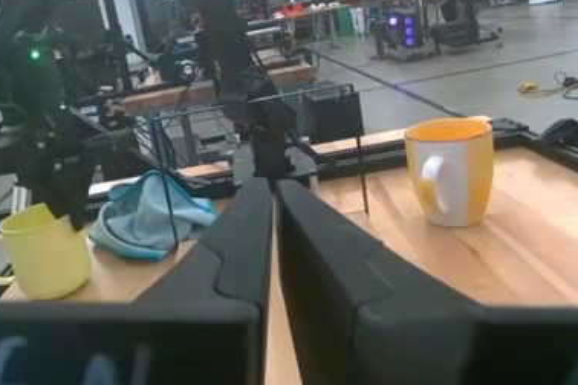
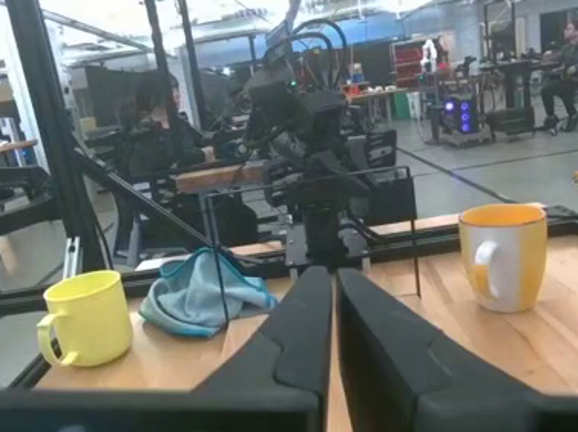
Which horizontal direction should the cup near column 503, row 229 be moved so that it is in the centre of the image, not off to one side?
left

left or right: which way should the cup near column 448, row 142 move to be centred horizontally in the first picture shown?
left

